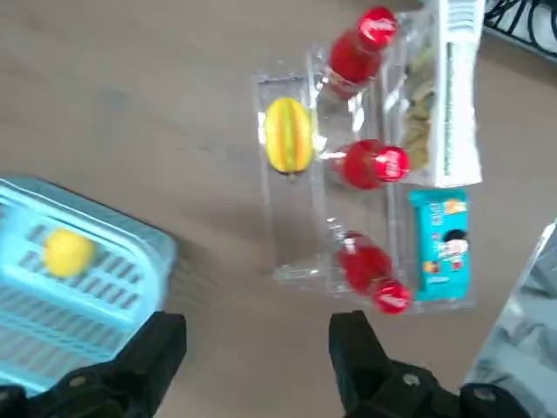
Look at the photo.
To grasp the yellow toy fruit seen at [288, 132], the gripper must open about 0.06 m.
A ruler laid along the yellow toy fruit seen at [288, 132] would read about 0.10 m.
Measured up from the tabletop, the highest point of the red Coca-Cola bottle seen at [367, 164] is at 0.26 m.
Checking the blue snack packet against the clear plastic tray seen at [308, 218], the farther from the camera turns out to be the clear plastic tray.
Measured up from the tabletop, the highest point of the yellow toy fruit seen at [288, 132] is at 0.07 m.
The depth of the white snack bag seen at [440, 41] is 0.26 m.
